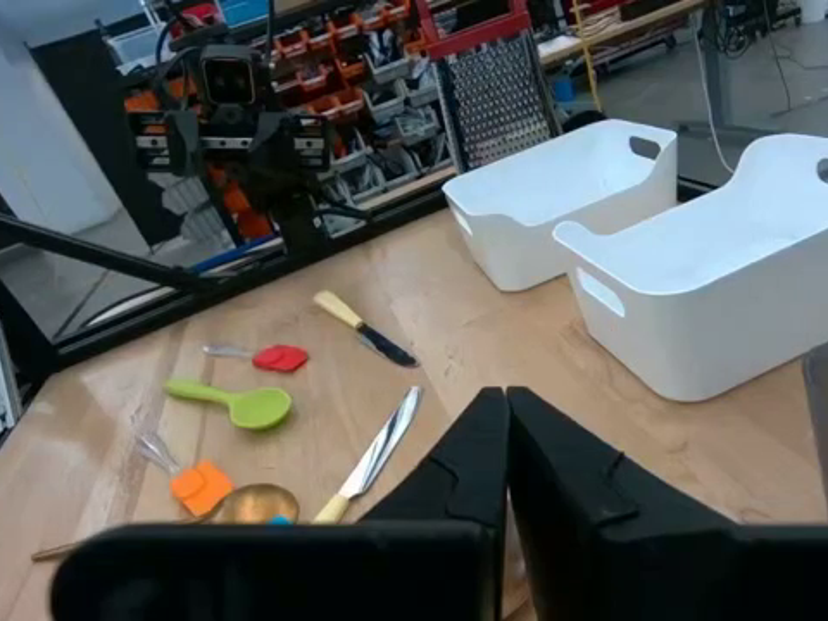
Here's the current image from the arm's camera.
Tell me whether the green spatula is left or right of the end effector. left
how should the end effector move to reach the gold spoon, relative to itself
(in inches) 5.2 in to the left / 7.2 in down / 7.7 in forward
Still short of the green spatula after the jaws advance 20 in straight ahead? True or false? false
